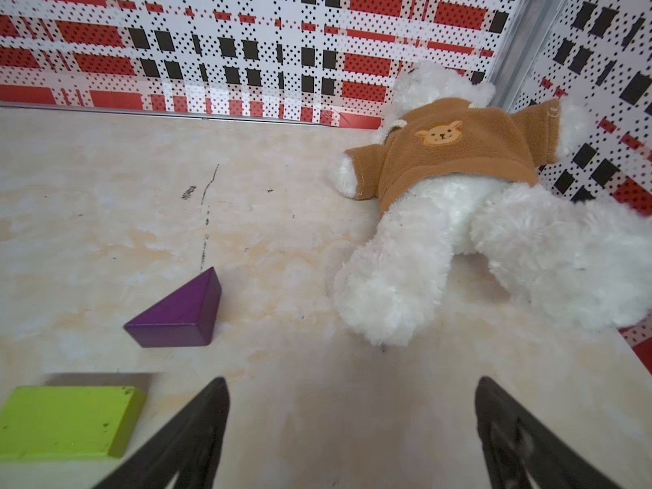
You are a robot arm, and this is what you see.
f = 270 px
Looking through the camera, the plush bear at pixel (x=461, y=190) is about 8.0 in away.
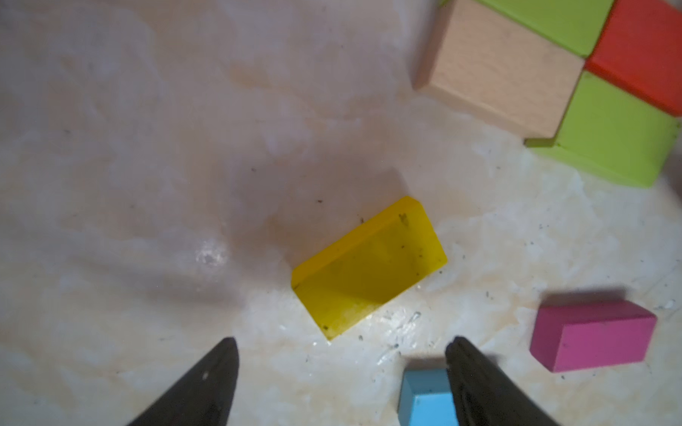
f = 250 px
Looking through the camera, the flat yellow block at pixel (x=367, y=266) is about 4.1 in away.
